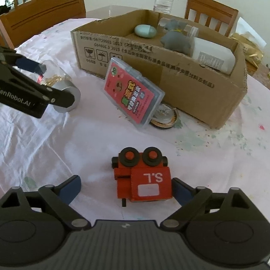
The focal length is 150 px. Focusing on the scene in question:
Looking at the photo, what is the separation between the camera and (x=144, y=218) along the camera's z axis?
13.4 centimetres

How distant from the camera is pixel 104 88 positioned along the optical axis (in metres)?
0.209

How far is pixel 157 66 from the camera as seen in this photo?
0.167 m

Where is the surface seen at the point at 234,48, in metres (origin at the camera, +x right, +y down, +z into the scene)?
(0.238, -0.207, 0.266)

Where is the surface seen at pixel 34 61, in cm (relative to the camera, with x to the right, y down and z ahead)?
(-15.2, -11.6, 18.0)

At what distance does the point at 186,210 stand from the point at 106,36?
0.199 meters

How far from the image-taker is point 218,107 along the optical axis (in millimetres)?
161

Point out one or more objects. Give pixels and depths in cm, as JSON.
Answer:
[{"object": "round tin", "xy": [164, 116], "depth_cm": 18.7}, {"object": "pink card case", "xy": [133, 93], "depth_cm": 17.3}, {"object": "red toy train", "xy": [143, 178], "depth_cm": 11.9}]

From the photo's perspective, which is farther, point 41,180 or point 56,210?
point 41,180

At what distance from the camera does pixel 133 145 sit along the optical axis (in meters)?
0.175

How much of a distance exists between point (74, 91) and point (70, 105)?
2.0 centimetres

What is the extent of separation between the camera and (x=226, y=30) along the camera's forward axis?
799 mm

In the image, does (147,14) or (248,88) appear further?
(147,14)

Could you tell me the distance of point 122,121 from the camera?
0.191 m

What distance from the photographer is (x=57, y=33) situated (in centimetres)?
34.5

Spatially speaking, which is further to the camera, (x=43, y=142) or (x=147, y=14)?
(x=147, y=14)

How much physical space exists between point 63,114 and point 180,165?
16.1 cm

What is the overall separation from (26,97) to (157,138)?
144 mm
